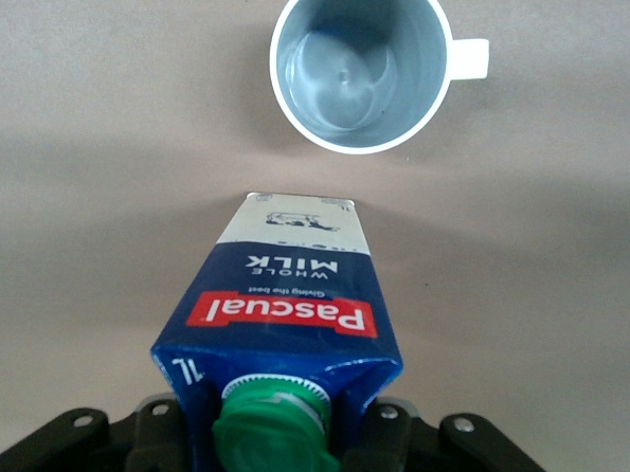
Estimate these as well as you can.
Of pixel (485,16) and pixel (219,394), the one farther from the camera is pixel (485,16).
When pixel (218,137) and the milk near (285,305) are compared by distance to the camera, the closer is the milk near (285,305).
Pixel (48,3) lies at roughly 26cm from the camera.
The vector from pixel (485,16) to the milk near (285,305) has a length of 24cm.
